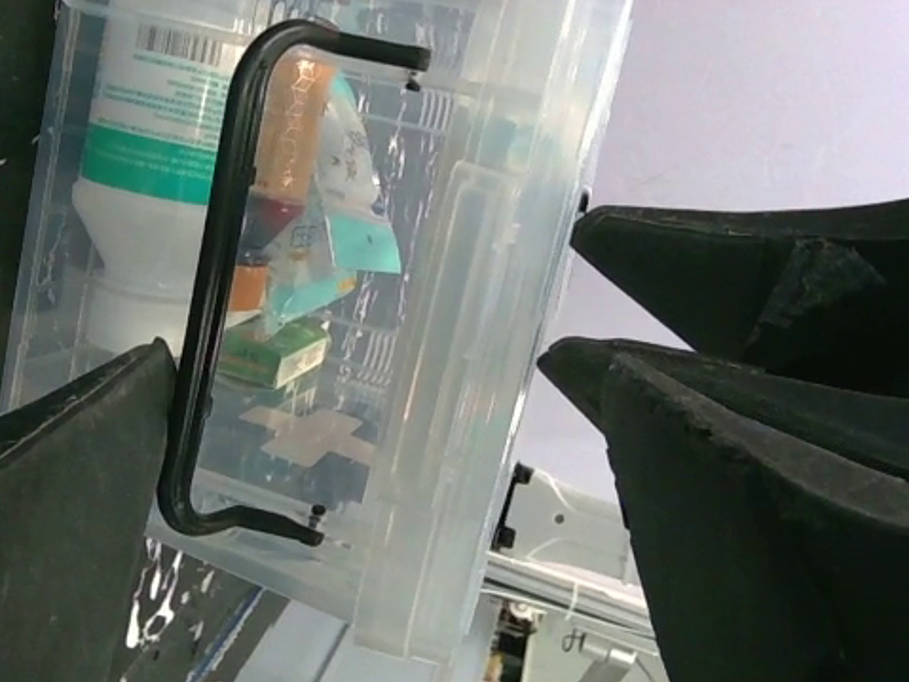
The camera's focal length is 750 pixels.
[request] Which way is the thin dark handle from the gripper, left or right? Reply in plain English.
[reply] To reach the thin dark handle, the hand has to go left.
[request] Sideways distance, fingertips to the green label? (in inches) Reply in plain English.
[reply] The left/right displacement of the green label relative to the tool tip is 2.6 in to the left.
